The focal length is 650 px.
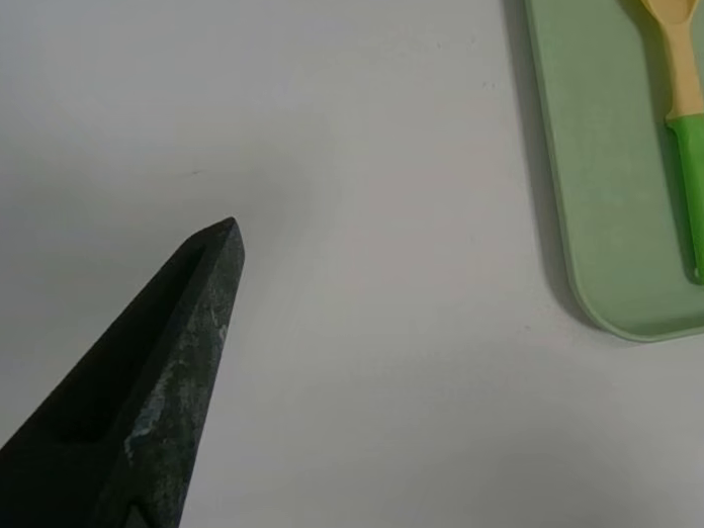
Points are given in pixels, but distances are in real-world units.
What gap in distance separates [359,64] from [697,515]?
0.803 feet

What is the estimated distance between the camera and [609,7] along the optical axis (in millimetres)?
276

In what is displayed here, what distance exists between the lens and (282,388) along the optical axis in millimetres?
263

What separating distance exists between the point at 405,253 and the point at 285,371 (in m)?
0.067

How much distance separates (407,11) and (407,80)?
0.097 ft

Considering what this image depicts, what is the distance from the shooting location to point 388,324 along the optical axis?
0.267 m

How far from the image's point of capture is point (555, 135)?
263mm

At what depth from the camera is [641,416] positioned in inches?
10.68

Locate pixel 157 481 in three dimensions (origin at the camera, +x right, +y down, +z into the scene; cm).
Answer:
(-2.5, 2.8, 8.7)

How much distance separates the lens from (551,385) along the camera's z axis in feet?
0.885

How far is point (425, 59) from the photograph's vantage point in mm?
272

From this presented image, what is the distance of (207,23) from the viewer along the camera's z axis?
26.8 cm

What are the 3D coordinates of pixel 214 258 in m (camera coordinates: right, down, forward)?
(-0.022, -0.001, 0.112)

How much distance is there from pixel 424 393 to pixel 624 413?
0.089 m

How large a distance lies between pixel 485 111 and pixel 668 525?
0.648ft

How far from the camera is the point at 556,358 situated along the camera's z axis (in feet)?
0.887

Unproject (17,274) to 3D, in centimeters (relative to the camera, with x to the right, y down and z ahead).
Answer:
(-12.4, 0.4, 26.0)

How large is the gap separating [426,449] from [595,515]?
0.080 m
